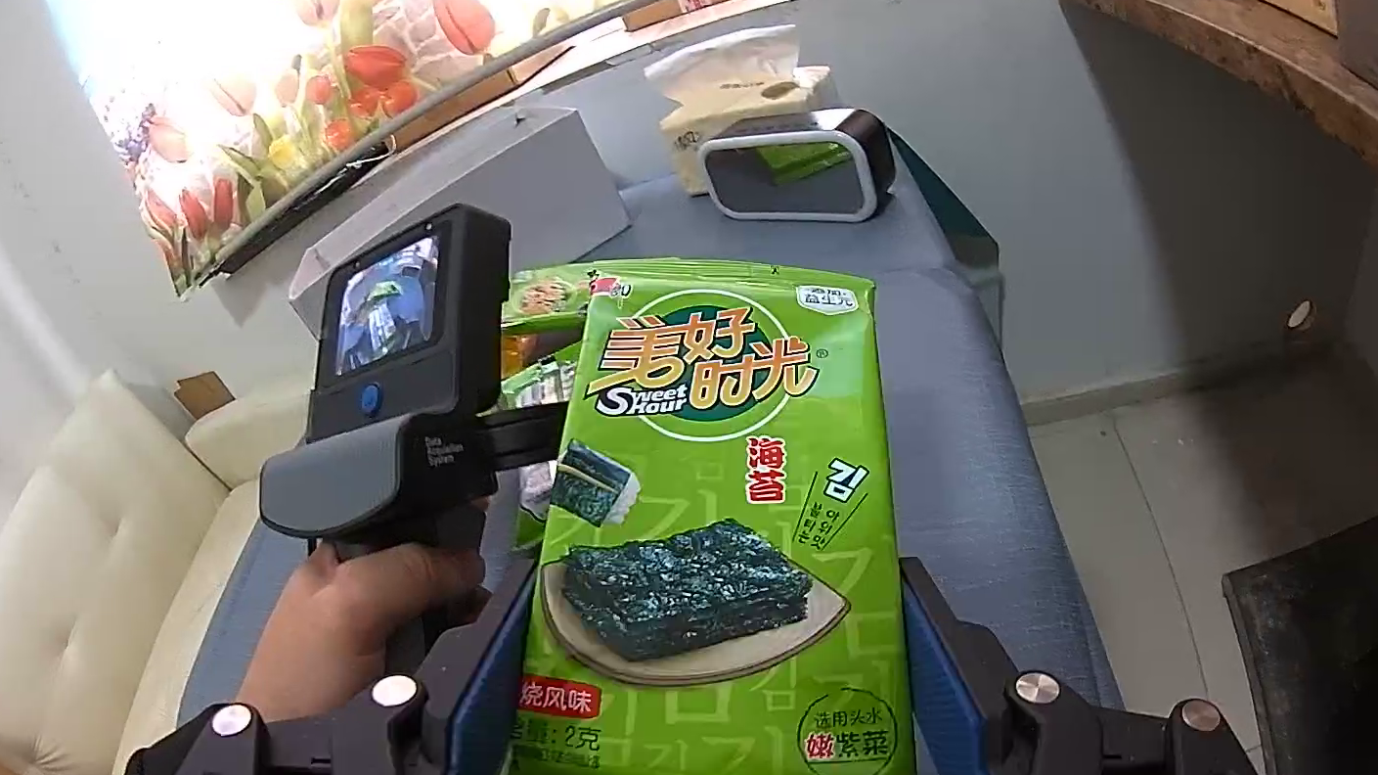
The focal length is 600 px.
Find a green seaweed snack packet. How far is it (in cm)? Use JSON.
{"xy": [713, 714], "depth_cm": 9.3}
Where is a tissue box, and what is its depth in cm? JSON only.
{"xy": [708, 113], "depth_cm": 44.8}
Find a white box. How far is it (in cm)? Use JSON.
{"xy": [528, 167], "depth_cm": 44.8}
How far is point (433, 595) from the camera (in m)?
0.158
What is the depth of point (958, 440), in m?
0.248
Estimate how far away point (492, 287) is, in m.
0.197
